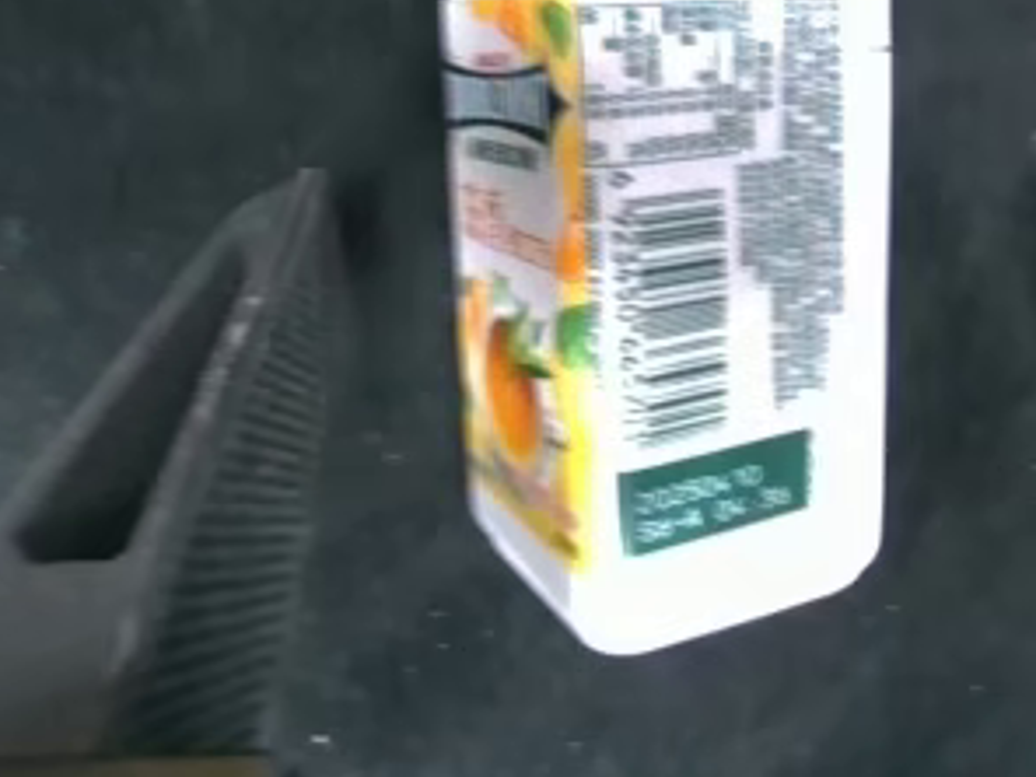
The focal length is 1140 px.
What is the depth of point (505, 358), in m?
0.13
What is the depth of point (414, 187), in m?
0.14
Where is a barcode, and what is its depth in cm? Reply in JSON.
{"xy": [670, 225], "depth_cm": 11.7}
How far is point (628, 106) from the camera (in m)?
0.11
